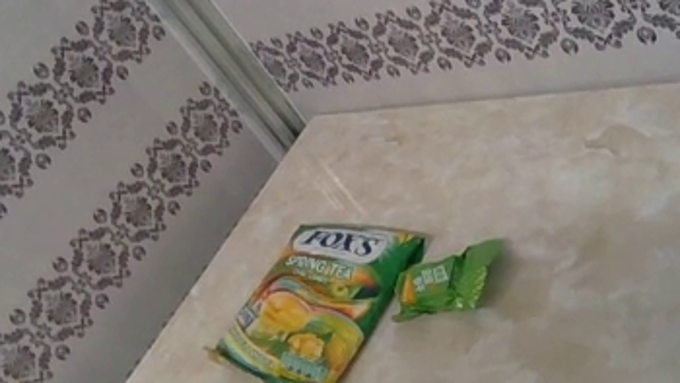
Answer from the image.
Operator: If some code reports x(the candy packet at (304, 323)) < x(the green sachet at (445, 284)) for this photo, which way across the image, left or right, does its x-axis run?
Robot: right
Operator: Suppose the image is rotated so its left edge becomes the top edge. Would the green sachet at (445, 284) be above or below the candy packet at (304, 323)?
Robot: below
